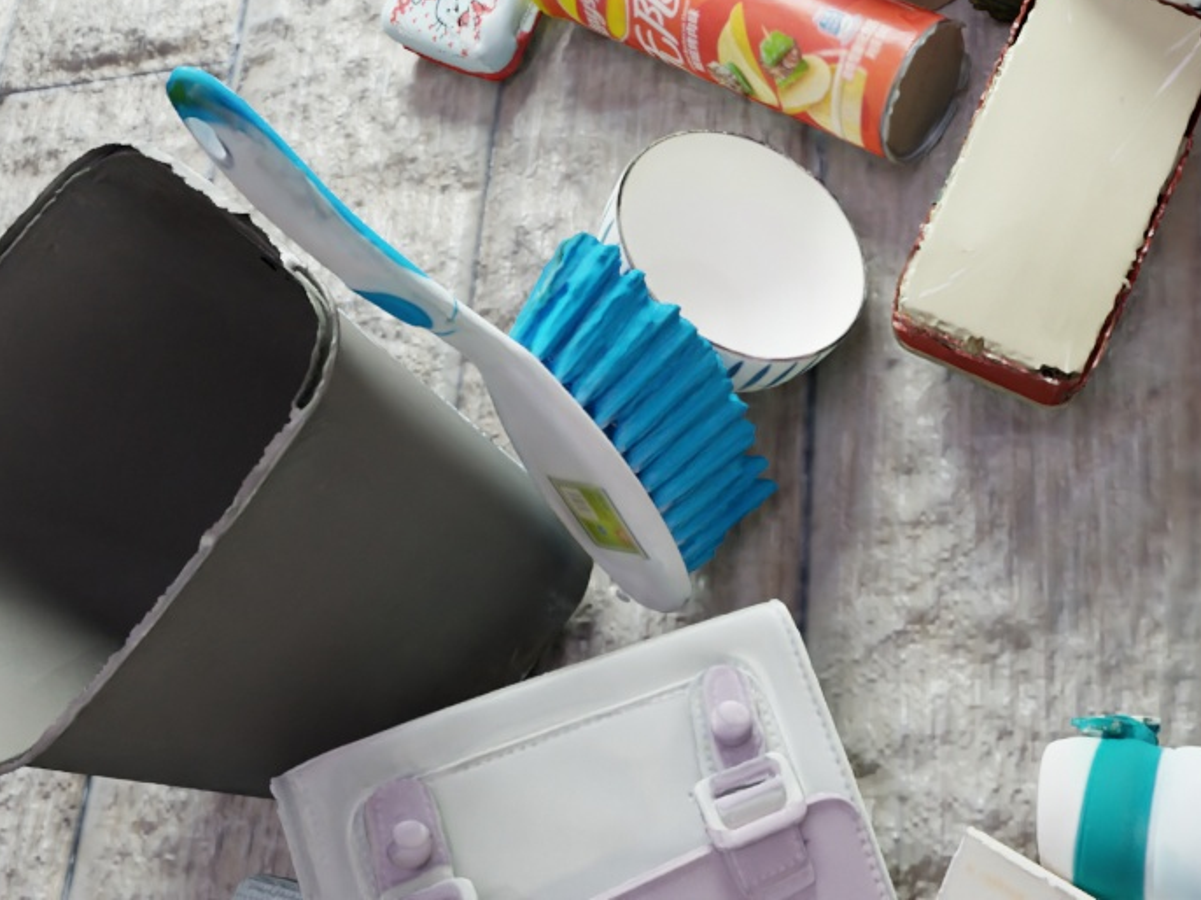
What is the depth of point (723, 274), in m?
0.660
